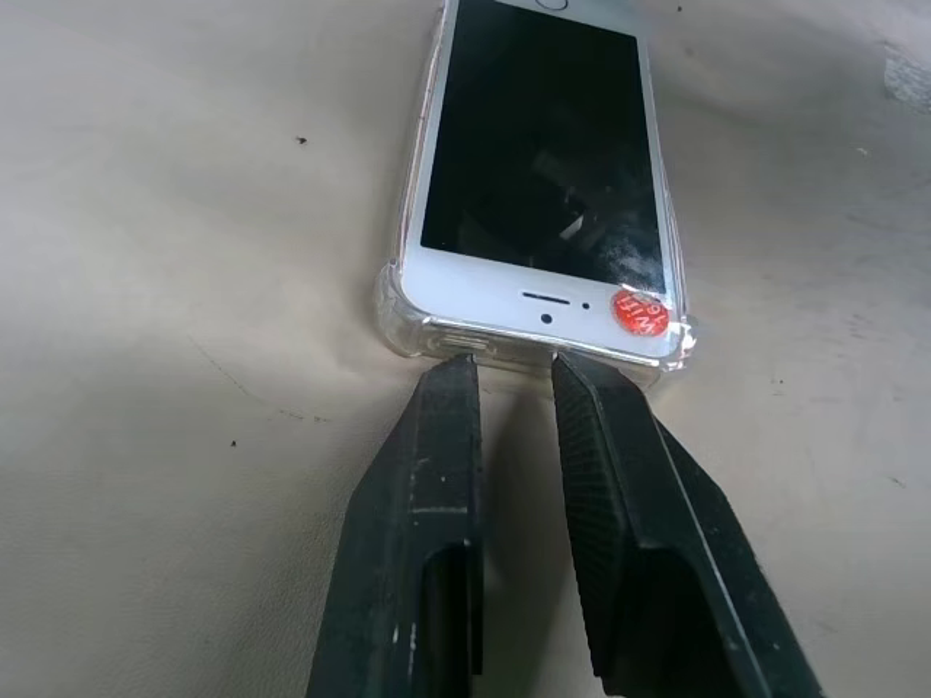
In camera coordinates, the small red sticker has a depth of 11 cm.
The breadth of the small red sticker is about 1 cm.
